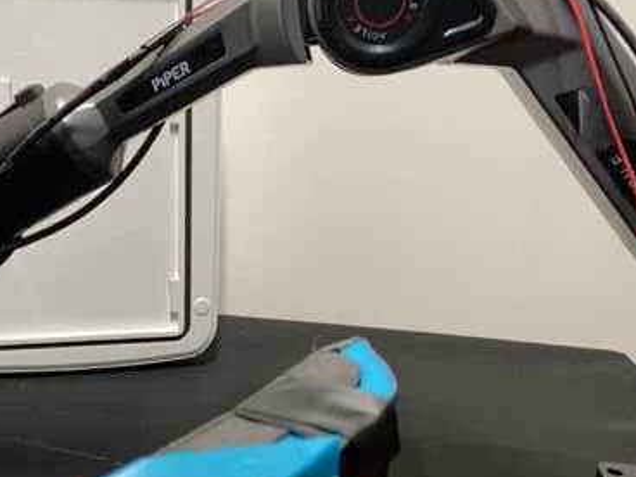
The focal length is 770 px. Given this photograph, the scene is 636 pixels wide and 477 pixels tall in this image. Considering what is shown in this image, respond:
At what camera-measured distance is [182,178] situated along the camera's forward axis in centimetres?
67.3

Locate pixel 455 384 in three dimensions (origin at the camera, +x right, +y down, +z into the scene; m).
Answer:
(0.126, 0.135, 0.720)

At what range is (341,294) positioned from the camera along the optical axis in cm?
86.0

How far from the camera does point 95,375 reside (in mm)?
680

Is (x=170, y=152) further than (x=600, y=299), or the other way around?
(x=600, y=299)

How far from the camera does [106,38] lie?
0.64 m

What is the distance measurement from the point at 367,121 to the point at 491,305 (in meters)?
0.24

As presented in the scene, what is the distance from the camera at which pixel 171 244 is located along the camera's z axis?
2.250 feet

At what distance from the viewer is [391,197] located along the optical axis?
0.84 meters

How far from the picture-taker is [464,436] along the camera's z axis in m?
0.62

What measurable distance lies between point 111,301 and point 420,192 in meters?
0.35

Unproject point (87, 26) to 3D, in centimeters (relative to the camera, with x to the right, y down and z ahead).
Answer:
(-18.8, -17.2, 62.8)

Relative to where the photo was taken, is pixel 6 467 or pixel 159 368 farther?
pixel 159 368

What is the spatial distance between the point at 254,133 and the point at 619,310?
16.95 inches

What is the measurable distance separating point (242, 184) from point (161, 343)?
219 mm

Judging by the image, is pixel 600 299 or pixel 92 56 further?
pixel 600 299

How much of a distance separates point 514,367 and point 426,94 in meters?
0.29

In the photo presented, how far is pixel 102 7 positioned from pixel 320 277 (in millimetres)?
370

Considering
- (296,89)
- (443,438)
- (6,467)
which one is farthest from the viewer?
(296,89)

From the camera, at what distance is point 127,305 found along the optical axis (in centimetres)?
68.4

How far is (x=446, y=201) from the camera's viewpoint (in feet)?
2.75

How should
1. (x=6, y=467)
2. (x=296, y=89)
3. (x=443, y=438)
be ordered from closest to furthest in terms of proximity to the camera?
(x=6, y=467) < (x=443, y=438) < (x=296, y=89)

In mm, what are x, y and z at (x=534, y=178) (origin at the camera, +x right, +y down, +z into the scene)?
(221, -60, 831)
